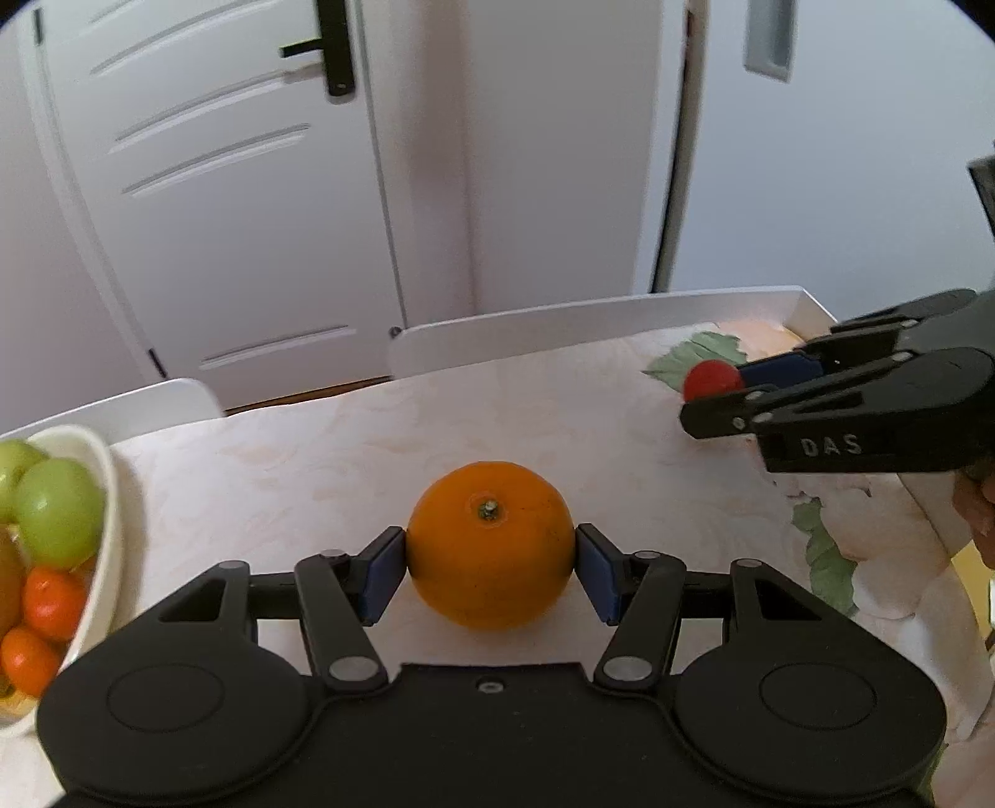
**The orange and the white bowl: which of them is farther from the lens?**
The white bowl.

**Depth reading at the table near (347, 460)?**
8.8 inches.

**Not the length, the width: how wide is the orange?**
2.1 inches.

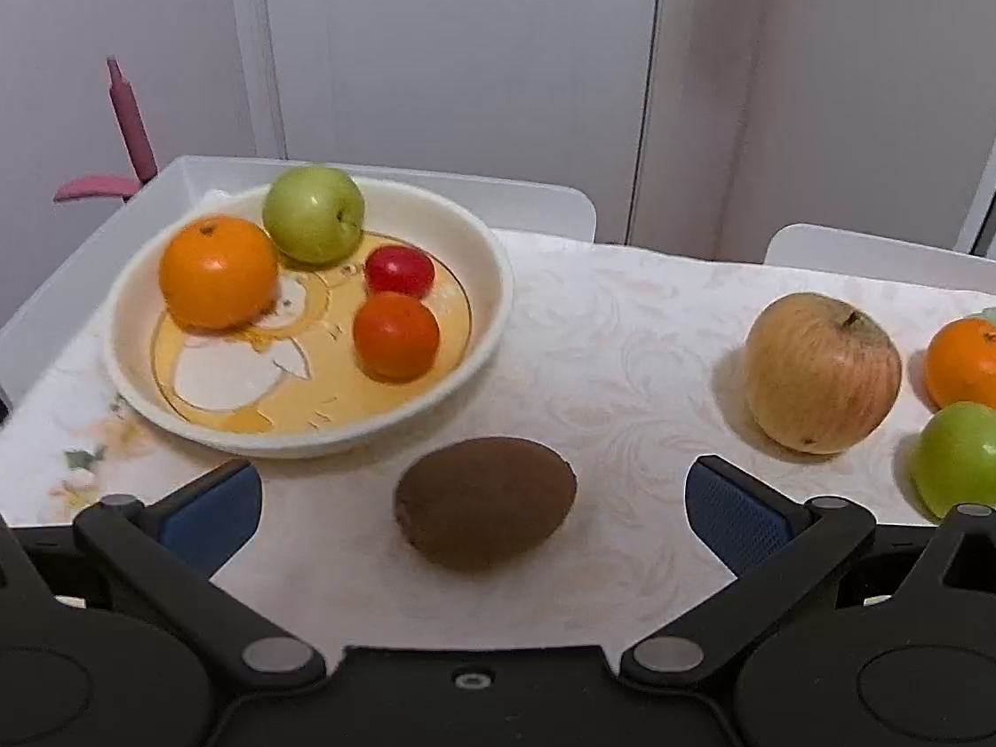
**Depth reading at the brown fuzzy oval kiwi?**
8.8 inches.

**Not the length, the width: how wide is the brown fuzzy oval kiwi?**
1.9 inches.

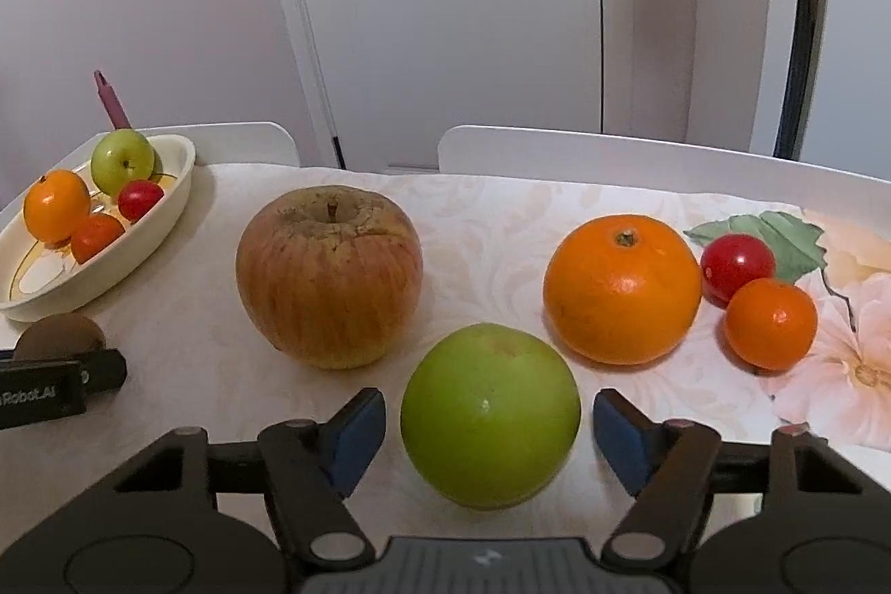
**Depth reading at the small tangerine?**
6.5 inches.

